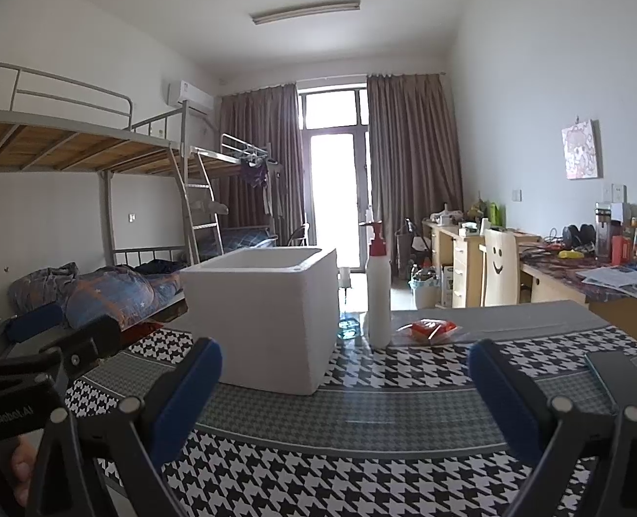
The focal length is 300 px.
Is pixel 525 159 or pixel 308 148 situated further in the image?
pixel 308 148

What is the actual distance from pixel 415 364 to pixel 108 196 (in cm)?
286.4

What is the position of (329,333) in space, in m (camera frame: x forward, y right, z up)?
(0.437, 0.016, -0.112)

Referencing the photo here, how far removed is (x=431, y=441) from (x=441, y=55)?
4587 mm

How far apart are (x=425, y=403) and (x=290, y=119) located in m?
4.16

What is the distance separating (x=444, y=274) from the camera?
2.53m

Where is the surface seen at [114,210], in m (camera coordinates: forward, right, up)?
(2.341, -1.958, 0.446)

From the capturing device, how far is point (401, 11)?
2388 millimetres

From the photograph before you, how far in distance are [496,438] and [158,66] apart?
13.327 feet

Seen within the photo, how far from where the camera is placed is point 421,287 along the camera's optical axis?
8.514ft

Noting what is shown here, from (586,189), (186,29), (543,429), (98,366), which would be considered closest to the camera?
(543,429)

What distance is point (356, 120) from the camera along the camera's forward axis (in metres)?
3.87

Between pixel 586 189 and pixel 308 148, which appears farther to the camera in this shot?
pixel 308 148

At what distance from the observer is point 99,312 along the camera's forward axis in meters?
1.10

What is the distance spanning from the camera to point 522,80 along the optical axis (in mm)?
1500

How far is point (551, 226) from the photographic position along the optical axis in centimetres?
146.6

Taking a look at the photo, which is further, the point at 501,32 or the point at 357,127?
the point at 357,127

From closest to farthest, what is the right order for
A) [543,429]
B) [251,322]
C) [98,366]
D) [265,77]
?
[543,429] < [251,322] < [98,366] < [265,77]

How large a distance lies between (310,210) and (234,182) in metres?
1.21

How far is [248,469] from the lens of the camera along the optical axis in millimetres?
225

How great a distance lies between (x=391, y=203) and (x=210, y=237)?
2.39 meters

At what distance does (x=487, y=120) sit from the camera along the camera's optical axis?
2329 millimetres

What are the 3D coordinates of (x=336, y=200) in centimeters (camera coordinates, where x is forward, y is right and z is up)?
(409.4, 24.2, 80.3)
